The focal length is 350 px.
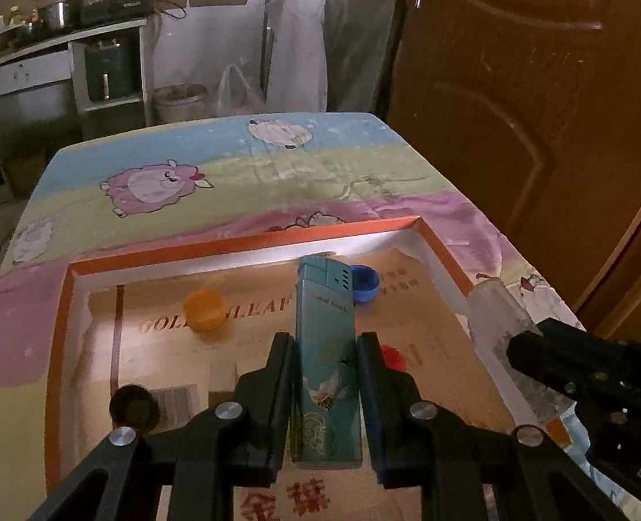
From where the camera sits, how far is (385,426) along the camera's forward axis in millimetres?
77

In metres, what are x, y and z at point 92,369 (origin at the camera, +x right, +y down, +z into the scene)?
(-0.155, 0.075, 0.195)

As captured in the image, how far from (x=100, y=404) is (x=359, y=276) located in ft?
0.686

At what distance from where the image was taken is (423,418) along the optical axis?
76mm

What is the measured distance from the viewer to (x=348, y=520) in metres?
0.155

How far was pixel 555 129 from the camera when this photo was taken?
1.629 ft

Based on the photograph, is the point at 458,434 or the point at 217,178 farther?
the point at 217,178

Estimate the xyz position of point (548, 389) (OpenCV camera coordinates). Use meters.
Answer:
(0.104, 0.060, 0.129)

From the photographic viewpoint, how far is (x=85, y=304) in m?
0.229

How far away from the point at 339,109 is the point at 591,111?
4.046ft

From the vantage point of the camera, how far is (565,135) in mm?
480

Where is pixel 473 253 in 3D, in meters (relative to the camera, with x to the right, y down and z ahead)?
(0.154, -0.006, 0.330)

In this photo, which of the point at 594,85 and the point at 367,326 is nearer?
the point at 367,326

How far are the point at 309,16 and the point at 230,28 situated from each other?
75.0 cm

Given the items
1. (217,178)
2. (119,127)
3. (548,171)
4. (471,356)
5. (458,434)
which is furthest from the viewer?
(119,127)

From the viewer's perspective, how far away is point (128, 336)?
219 millimetres

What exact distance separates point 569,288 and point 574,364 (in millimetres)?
540

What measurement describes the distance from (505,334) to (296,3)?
52.70 inches

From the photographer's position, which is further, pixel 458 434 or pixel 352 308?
pixel 352 308

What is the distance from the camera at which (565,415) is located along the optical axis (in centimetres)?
20.3

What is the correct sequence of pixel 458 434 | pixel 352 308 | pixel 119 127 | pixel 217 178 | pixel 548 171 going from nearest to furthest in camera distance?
pixel 458 434, pixel 352 308, pixel 217 178, pixel 548 171, pixel 119 127

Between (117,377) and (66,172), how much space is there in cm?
33.6

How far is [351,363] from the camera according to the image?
0.118 metres
